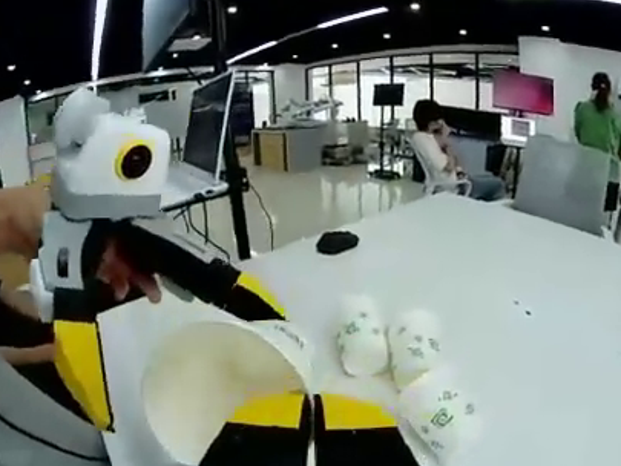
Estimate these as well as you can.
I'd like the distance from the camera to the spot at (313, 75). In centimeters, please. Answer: Around 556 centimeters
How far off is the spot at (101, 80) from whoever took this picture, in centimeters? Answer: Around 462 centimeters
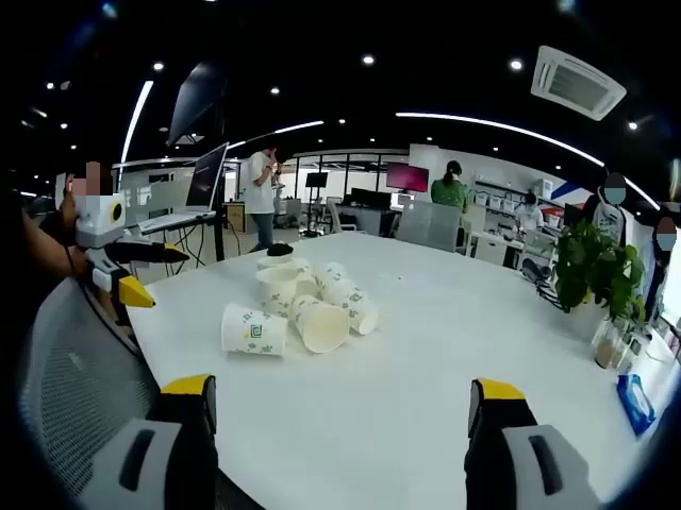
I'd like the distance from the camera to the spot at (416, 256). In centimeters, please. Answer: Around 93 centimeters
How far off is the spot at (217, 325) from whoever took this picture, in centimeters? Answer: Around 34 centimeters
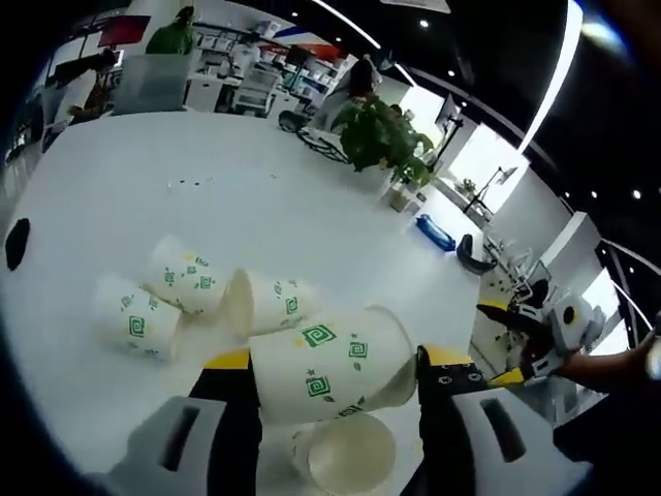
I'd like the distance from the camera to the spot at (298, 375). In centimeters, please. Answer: Around 8 centimeters
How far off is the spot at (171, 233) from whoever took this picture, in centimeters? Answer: Around 26 centimeters
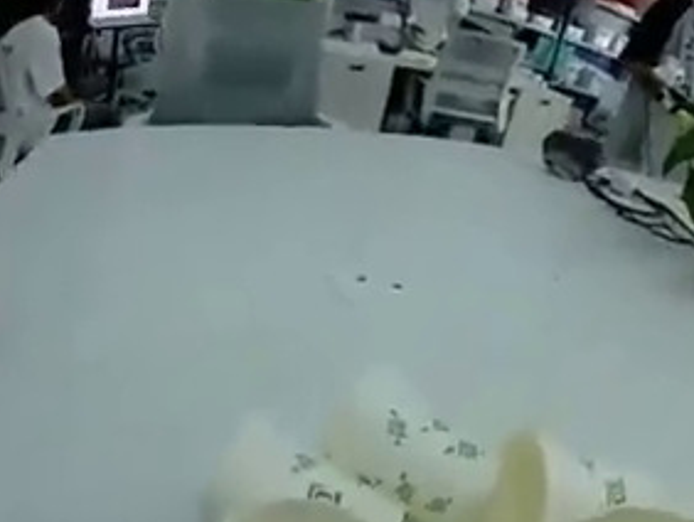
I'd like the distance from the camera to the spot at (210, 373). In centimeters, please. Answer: Around 37 centimeters
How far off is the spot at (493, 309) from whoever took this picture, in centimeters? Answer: Around 49 centimeters
